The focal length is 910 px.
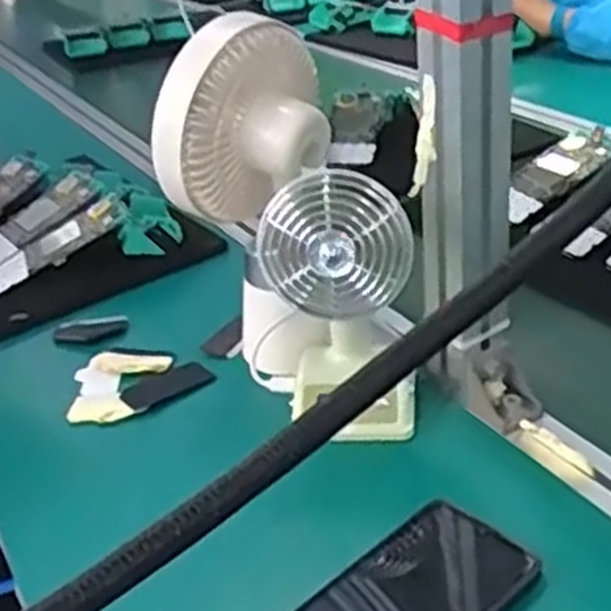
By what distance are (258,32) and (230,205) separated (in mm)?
123

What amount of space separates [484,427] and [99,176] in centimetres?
50.2

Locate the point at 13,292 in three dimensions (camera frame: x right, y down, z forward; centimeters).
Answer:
(-26.5, -1.2, 82.8)

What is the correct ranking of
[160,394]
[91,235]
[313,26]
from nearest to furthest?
1. [160,394]
2. [91,235]
3. [313,26]

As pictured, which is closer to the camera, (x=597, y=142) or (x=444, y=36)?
(x=444, y=36)

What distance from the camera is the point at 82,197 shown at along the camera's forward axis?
899mm

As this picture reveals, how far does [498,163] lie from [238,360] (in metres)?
0.266

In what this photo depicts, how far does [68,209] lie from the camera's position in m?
0.891

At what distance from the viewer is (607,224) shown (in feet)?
2.646

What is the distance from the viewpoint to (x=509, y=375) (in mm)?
619

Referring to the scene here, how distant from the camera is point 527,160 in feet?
3.123

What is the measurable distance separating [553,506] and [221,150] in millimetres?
317

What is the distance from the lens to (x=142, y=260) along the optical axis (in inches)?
34.03

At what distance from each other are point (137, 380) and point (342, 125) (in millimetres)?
556

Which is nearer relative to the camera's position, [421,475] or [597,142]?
[421,475]

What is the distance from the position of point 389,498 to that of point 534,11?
102.0 cm

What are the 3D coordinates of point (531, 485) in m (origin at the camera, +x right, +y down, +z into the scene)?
(0.146, 0.116, 0.593)

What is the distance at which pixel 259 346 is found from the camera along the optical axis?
65.5cm

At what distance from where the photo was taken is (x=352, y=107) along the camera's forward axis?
113.9 cm

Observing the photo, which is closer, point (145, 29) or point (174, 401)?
point (174, 401)

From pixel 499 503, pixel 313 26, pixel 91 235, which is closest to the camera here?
pixel 499 503

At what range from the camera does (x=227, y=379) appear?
702mm

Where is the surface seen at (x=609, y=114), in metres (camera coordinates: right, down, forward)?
(0.490, -0.308, 1.457)
